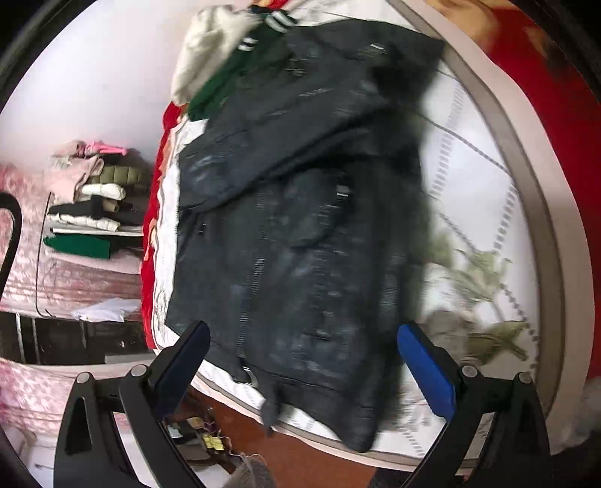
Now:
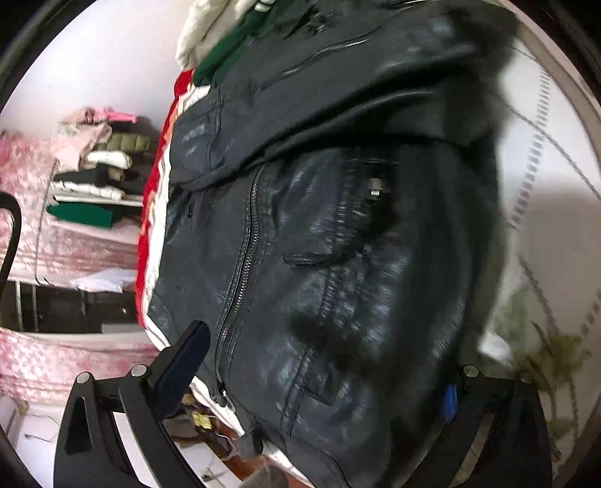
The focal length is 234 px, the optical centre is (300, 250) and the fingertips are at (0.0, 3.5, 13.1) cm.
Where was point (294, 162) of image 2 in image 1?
[287, 182]
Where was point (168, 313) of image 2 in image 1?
[185, 318]
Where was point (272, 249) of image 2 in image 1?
[278, 243]
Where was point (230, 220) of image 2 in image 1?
[242, 229]
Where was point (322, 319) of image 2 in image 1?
[318, 282]
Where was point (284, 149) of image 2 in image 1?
[278, 173]
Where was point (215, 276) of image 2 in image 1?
[233, 274]
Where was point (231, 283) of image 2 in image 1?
[248, 276]
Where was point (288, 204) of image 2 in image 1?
[286, 210]
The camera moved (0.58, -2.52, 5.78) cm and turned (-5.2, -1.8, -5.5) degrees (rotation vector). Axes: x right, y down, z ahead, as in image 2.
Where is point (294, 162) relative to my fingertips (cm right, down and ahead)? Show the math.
Match in image 1: (287, 182)
Lens distortion: small
With the camera's turn undone = (287, 182) rotated by (5.2, 1.8, 5.5) degrees = (302, 158)
Shift in x = 302 - 294 = 8 px, too small to triangulate
Depth ≈ 14.1 cm
Right of the camera ≈ -0.4 cm
Down from the camera ≈ -5.5 cm
Offset = (right, down, depth) - fingertips = (-0.4, -5.5, 14.1) - (0.0, 3.5, 13.1) = (-0.4, -9.0, 1.0) cm
Between the fingers? no
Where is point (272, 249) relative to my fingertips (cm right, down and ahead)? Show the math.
Match in image 1: (278, 243)
Lens distortion: small
With the camera's turn undone = (278, 243) rotated by (5.2, 1.8, 5.5) degrees = (287, 220)
Shift in y = 220 - 249 = -29 px
Pixels from centre = 220 - 250 = -30 px
Depth = (focal length * move down - pixels from centre * move ahead) / shift = (234 * (-2.52) - (-30) * 5.78) / (-29) = (-589.68 - (-173.4)) / (-29) = -416.28 / (-29) = 14.4 cm
Right of the camera = (x - centre x) * depth / focal length = (272 - 300) * 14.4 / 234 = -1.7 cm
Down from the camera = (y - centre y) * depth / focal length = (249 - 250) * 14.4 / 234 = -0.1 cm
Offset = (right, down, depth) - fingertips = (-1.7, -0.1, 14.4) - (0.0, 3.5, 13.1) = (-1.7, -3.6, 1.3) cm
Between the fingers? no
